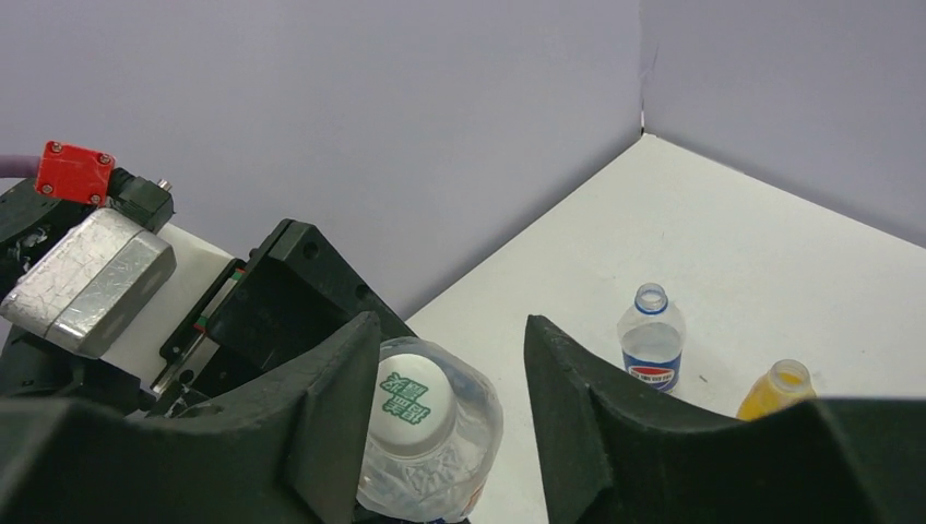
Which direction, right or left, gets the orange bottle over to the white cap at column 413, row 415?
A: left
B: right
Answer: A
Is the white-and-blue label on the right-hand or left-hand side of the white cap at column 413, row 415 in this picture?
A: right
B: left
Answer: A
When the white cap at column 413, row 415 is moved over to the white-and-blue label, does it end up farther from the camera or closer to it?
A: farther
B: closer
Answer: A
The orange bottle stays put while the white cap at column 413, row 415 is moved to it. Is that move closer to the camera or farther from the camera?
A: closer
B: farther
Answer: B
